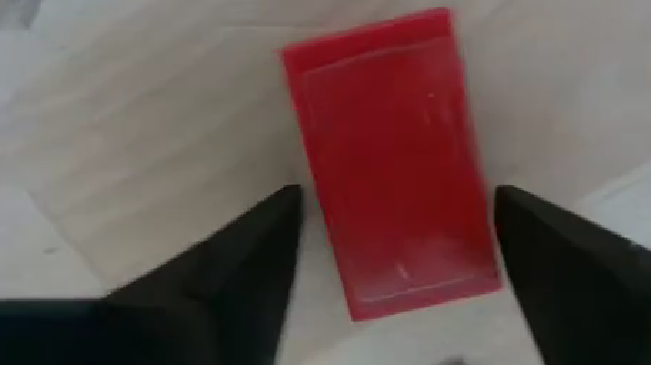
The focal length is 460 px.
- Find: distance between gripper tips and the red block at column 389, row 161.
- Close to 2.2 centimetres.
